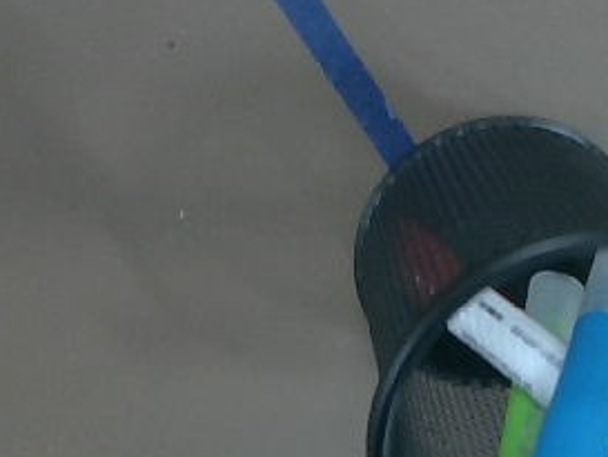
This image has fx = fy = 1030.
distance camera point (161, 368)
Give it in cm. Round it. about 30 cm
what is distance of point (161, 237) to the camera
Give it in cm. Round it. about 29 cm
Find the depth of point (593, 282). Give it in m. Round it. about 0.21 m
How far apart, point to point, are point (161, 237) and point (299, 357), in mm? about 53 mm
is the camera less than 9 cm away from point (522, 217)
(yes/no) no
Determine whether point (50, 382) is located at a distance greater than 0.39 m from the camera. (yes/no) no
